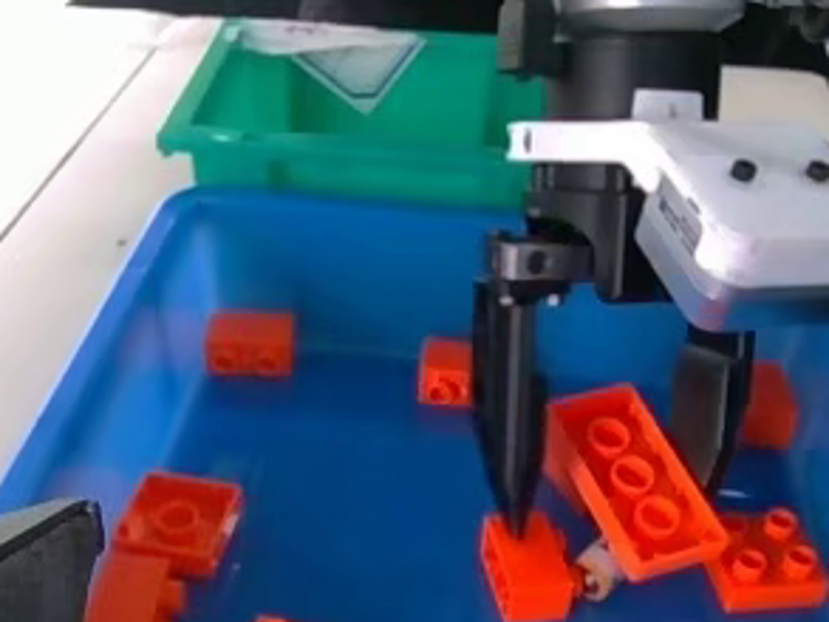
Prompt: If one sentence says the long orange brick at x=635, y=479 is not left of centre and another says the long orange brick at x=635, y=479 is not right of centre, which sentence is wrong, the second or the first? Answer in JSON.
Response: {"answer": "the second"}

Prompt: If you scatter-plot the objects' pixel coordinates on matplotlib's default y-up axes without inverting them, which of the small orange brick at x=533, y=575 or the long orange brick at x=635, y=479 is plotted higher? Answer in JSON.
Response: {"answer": "the small orange brick"}

